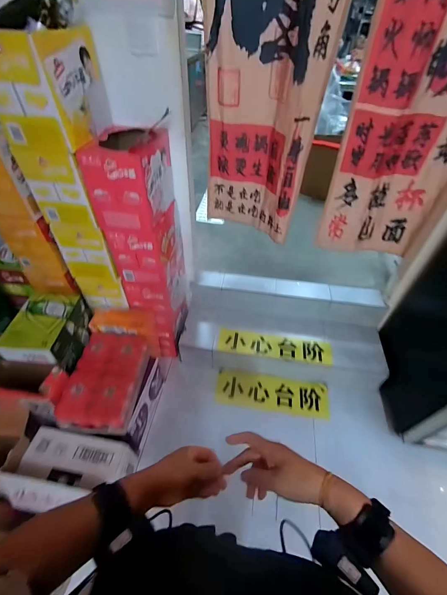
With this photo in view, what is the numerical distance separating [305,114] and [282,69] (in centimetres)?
17.5

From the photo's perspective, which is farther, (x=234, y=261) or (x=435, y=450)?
(x=234, y=261)

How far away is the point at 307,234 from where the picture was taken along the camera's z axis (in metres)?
2.07

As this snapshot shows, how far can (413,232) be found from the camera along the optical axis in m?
1.42

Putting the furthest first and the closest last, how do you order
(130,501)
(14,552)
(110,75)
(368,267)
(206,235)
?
1. (206,235)
2. (368,267)
3. (110,75)
4. (130,501)
5. (14,552)

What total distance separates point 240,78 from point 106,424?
1.45 meters

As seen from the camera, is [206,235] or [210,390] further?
[206,235]

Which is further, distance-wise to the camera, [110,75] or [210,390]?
[210,390]

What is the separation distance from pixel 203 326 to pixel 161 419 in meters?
0.58

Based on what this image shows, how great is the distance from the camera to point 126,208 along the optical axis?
3.339ft

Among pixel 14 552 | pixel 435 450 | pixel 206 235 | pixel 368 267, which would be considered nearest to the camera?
pixel 14 552

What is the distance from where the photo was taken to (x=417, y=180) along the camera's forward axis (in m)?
1.28

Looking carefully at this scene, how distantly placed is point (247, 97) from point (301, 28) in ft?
0.92

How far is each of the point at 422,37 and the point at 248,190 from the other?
80.2cm

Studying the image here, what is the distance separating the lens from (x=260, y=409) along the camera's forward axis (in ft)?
5.20

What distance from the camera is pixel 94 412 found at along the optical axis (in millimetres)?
1125

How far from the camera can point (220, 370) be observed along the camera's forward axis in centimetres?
168.3

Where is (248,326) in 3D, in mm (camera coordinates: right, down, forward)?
(159, 184, 1770)

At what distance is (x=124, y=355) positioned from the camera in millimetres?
1298

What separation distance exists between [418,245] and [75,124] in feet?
5.09

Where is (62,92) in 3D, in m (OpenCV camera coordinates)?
(-0.461, -0.588, 0.814)

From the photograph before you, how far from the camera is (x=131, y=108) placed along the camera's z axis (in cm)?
106.0

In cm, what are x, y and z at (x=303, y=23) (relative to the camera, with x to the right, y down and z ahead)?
(25.1, -85.9, 88.9)
